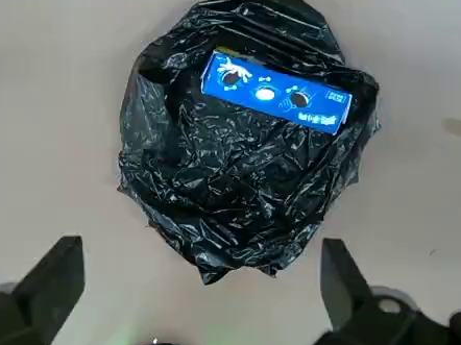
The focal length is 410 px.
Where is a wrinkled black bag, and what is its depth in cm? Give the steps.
Pixel: (237, 185)
Edge pixels: (149, 219), (337, 45)
Apparent size = √((337 − 149)² + (219 − 45)²) = 256 px
True size ≈ 33.5 cm
Depth = focal length × true size / apparent size = 410 × 33.5 / 256 = 53.7 cm
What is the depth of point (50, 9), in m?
0.512
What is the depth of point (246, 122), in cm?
55.4
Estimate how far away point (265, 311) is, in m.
0.659
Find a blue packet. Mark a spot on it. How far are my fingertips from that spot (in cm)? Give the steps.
Where the fingertips would meet: at (204, 244), depth ≈ 15.6 cm
Blue packet: at (232, 78), depth ≈ 47.5 cm
Ahead = object depth − fingertip depth = 47.5 − 15.6 = 31.9 cm
Right of the fingertips ≈ 1.5 cm
Down from the fingertips ≈ -9.1 cm
Distance = √(ahead² + right² + down²) = √(31.9² + 1.5² + (-9.1)²) = 33.2 cm
